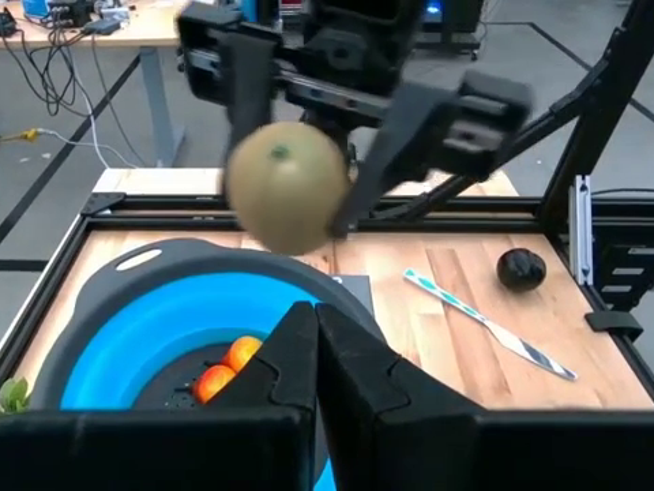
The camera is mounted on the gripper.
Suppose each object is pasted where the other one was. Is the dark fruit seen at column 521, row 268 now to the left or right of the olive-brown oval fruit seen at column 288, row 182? left
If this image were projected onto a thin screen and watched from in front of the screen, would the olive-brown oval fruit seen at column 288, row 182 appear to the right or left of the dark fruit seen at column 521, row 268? left
